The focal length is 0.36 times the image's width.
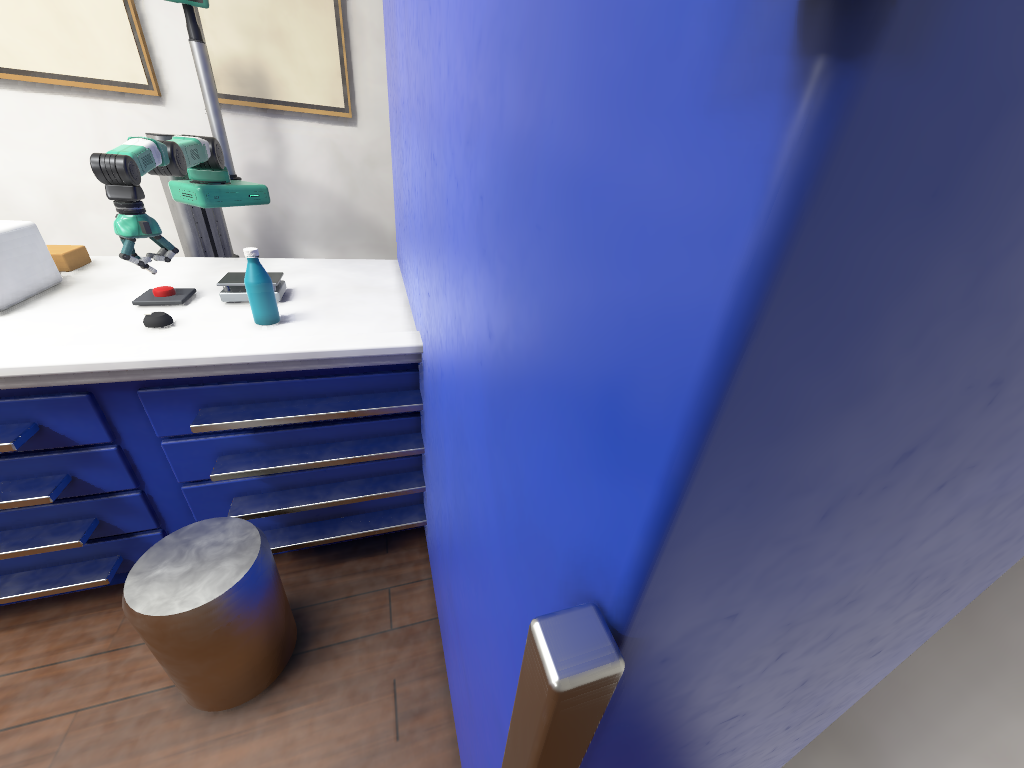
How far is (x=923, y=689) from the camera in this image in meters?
0.57

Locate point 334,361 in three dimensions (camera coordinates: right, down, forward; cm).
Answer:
(-45.1, -5.7, 101.1)

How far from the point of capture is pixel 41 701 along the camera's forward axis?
3.310ft

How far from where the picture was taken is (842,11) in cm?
8.6

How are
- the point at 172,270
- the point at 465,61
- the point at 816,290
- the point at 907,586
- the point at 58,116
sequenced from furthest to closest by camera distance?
the point at 58,116 → the point at 172,270 → the point at 465,61 → the point at 907,586 → the point at 816,290

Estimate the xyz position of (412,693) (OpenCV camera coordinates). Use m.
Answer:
(-0.273, 0.850, 1.092)

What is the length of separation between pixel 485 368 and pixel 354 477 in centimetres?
108.4

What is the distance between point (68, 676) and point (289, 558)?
54.9cm

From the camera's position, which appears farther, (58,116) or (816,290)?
(58,116)

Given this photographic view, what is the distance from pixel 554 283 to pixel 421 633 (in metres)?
1.33

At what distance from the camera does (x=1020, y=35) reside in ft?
0.31

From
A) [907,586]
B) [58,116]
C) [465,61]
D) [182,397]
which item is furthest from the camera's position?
[58,116]

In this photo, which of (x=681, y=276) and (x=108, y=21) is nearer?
(x=681, y=276)

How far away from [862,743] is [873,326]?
924 mm

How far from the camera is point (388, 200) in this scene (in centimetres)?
227.5

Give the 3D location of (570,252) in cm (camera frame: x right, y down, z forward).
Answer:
(3.1, -7.0, 21.3)

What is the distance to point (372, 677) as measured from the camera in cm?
111.6

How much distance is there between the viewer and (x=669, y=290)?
14.3cm

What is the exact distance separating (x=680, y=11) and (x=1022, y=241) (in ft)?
0.46

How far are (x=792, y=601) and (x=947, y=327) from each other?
0.645ft

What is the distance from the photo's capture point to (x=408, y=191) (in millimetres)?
1051

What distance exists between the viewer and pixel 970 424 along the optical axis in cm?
20.2

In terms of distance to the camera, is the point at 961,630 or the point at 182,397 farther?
the point at 182,397
